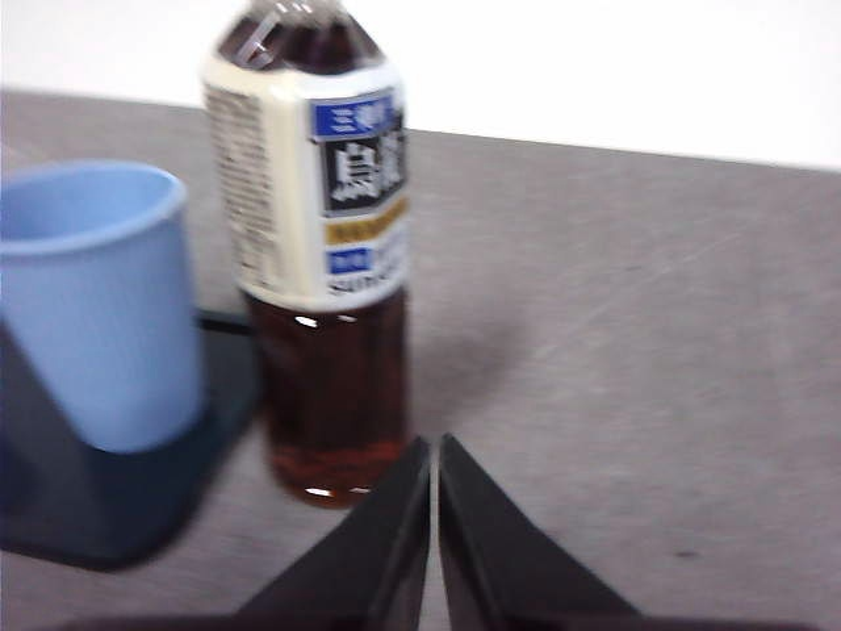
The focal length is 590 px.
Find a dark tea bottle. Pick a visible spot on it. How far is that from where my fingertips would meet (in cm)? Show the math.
Where the fingertips would meet: pixel (435, 455), depth ≈ 12.3 cm
Dark tea bottle: pixel (323, 235), depth ≈ 19.4 cm
Ahead = object depth - fingertip depth = 19.4 - 12.3 = 7.1 cm
Right of the fingertips ≈ -3.6 cm
Down from the fingertips ≈ -5.5 cm
Distance = √(ahead² + right² + down²) = √(7.1² + (-3.6)² + (-5.5)²) = 9.7 cm
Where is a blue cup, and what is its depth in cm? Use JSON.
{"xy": [91, 309], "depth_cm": 21.8}
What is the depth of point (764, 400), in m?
0.316
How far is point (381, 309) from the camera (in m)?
0.219
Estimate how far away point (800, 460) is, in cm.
28.1
